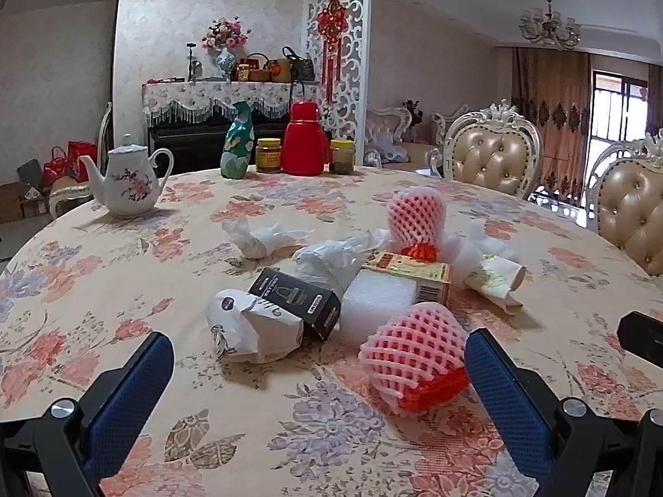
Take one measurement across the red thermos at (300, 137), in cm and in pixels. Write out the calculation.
Real size ≈ 14.9 cm
Edge pixels: (283, 136), (329, 140)
Size in pixels = sqrt((329 - 283)^2 + (140 - 136)^2) = 46 px
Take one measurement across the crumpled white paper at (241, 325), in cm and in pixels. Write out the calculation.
Real size ≈ 8.3 cm
Edge pixels: (208, 323), (303, 330)
Size in pixels = sqrt((303 - 208)^2 + (330 - 323)^2) = 95 px
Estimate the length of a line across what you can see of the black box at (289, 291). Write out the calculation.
Real size ≈ 9.3 cm
Edge pixels: (260, 272), (337, 323)
Size in pixels = sqrt((337 - 260)^2 + (323 - 272)^2) = 92 px
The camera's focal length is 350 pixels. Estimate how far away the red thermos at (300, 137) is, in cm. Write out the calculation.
Distance from the camera = focal length * real size / size in pixels = 350 * 14.9 / 46 = 113.4 cm
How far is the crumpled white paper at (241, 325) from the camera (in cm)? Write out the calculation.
Distance from the camera = focal length * real size / size in pixels = 350 * 8.3 / 95 = 30.6 cm
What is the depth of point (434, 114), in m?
4.252
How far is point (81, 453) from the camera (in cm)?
5.4
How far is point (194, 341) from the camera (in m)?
0.307
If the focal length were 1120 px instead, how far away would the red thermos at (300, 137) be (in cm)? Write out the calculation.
Distance from the camera = focal length * real size / size in pixels = 1120 * 14.9 / 46 = 362.8 cm
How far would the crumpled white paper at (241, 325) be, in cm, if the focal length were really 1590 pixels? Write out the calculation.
Distance from the camera = focal length * real size / size in pixels = 1590 * 8.3 / 95 = 138.9 cm
